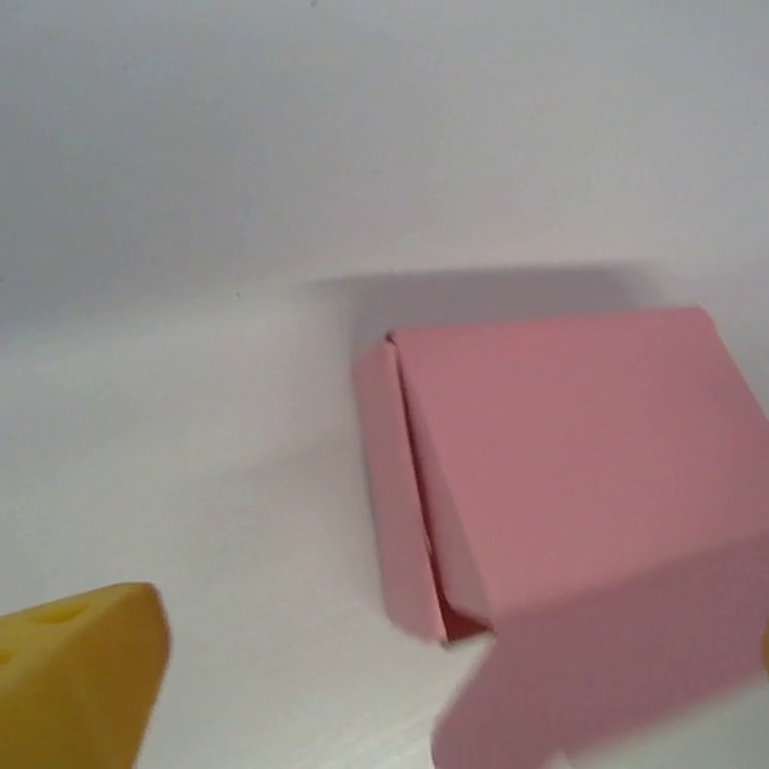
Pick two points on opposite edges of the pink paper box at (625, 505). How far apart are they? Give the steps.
Real size ≈ 12.8 cm
Opposite edges: (563, 317), (688, 694)
Size in the image = √((688 - 563)² + (694 - 317)²) = 397 px
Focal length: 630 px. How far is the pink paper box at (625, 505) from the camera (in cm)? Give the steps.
Depth = focal length · real size / size in the image = 630 · 12.8 / 397 = 20.3 cm
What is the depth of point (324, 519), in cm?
23.1
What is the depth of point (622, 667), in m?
0.163
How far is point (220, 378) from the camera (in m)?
0.222
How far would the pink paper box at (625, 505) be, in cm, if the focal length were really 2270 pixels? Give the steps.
Depth = focal length · real size / size in the image = 2270 · 12.8 / 397 = 73.2 cm
